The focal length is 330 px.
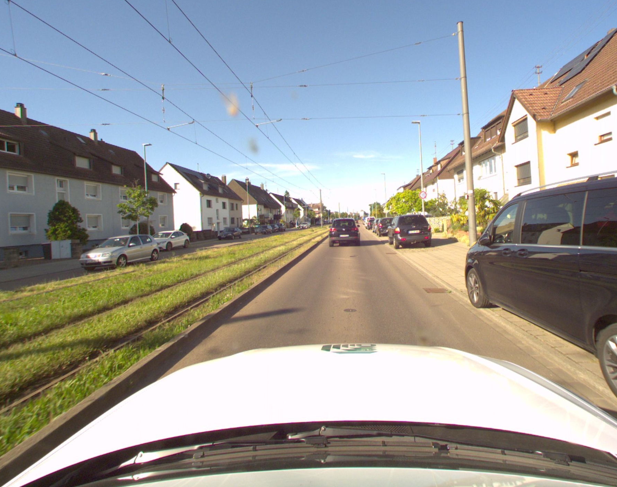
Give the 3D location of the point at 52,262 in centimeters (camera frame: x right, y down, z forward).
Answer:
(-1488, 100, 2176)

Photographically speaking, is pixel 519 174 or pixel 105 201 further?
pixel 105 201

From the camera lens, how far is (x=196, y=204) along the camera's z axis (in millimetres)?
52766

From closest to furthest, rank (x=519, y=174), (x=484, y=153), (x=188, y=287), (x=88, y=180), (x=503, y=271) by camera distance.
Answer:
(x=503, y=271) → (x=188, y=287) → (x=519, y=174) → (x=484, y=153) → (x=88, y=180)

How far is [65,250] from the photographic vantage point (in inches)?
904

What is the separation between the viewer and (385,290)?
289 inches

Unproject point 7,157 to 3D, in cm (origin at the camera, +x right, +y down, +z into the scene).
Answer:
(-2040, -593, 2508)

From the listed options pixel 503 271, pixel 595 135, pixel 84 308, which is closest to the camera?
pixel 503 271

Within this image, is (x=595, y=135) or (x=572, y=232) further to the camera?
(x=595, y=135)

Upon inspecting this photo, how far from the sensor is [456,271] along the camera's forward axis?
8.95 meters

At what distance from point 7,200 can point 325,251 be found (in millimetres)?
22617

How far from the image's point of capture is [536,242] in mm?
3540

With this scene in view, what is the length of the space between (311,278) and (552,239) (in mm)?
6542

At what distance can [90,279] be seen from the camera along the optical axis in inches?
466

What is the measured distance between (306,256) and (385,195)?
138ft

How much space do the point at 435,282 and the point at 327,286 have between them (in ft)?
8.84

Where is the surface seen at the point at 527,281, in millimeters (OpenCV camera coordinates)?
(2627, 454, 3777)

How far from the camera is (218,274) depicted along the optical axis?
998 centimetres

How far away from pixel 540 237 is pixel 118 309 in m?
6.74

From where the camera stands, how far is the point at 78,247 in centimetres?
2279

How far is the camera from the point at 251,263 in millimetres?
12275

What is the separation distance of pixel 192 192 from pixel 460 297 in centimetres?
5090
